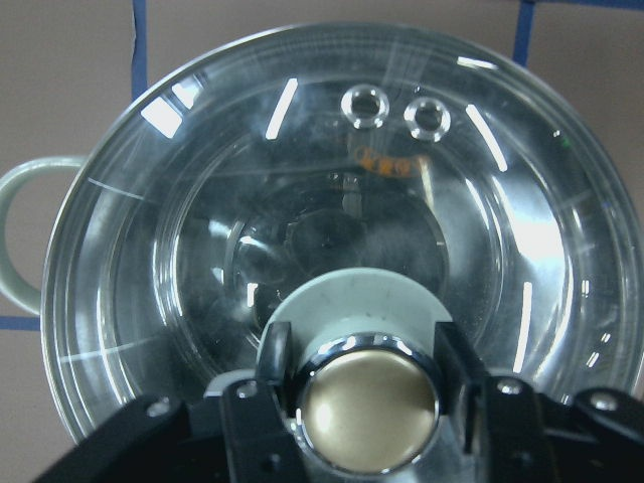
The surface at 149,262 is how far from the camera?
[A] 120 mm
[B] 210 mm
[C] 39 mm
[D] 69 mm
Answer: [B]
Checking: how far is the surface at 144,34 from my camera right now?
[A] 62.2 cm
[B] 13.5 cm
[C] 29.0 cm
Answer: [C]
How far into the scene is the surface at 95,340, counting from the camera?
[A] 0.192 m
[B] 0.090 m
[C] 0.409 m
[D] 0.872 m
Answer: [A]
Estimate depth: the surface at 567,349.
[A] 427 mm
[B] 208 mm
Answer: [B]
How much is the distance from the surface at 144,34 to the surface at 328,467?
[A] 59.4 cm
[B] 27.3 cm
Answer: [B]
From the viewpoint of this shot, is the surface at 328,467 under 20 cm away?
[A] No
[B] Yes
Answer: [B]
